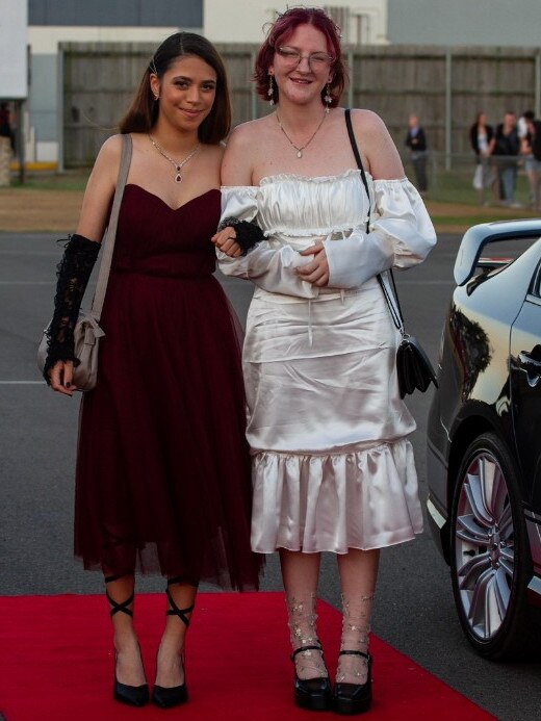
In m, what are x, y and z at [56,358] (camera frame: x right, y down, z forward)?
(-0.62, -0.01, 4.89)

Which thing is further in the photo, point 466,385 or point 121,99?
point 121,99

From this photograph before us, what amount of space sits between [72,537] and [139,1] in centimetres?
4975

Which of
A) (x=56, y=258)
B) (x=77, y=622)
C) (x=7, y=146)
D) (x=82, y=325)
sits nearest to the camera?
(x=82, y=325)

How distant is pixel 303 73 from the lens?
193 inches

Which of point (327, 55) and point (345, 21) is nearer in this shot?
point (327, 55)

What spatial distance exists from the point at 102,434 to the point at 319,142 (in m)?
1.07

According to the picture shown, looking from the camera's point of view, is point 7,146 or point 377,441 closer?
point 377,441

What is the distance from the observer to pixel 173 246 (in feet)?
16.0

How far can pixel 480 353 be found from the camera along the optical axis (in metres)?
5.63

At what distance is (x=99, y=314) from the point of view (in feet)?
16.2

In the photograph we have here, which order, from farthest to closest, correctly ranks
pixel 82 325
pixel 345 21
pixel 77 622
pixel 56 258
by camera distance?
pixel 345 21 → pixel 56 258 → pixel 77 622 → pixel 82 325

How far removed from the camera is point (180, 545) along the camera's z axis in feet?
16.2

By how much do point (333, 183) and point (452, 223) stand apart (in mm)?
24015

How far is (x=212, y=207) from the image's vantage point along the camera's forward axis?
4895 millimetres

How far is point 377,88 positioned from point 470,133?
6.52m

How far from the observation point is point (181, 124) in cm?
491

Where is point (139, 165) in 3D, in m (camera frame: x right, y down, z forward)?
(-0.38, -0.57, 4.90)

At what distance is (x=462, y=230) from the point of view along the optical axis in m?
27.0

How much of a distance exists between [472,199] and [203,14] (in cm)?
2463

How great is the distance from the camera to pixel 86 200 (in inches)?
194

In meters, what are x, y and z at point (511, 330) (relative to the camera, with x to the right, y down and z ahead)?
(0.77, -0.10, 5.42)

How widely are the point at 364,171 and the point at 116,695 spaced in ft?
5.58
